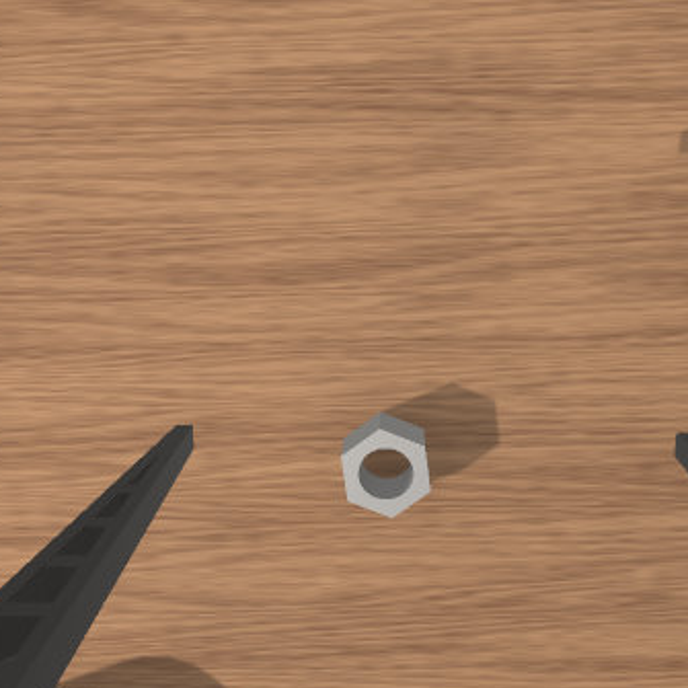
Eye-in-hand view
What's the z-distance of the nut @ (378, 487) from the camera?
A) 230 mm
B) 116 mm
A

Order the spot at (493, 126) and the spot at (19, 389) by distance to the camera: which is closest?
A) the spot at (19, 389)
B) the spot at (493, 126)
B

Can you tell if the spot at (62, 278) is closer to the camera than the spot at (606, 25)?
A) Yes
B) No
B

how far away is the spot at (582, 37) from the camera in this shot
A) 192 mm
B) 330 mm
A

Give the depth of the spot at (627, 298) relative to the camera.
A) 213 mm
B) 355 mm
A

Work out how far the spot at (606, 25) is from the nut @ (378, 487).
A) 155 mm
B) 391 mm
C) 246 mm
A

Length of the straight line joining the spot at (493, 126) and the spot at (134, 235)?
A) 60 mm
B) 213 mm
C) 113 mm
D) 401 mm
C

